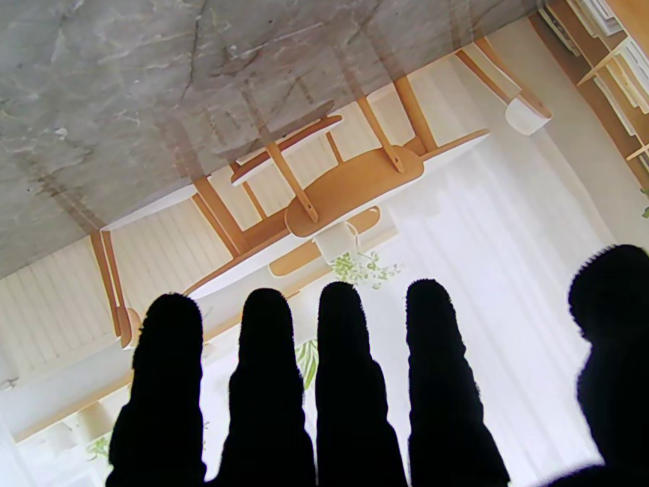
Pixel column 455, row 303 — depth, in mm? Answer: 452 mm
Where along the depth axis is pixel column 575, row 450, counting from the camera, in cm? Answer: 42.7 cm
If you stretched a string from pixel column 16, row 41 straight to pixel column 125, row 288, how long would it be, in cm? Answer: 39.0 cm
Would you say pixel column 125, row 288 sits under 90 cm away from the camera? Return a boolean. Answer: true
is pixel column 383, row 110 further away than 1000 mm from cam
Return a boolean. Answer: false
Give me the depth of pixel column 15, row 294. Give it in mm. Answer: 506 mm
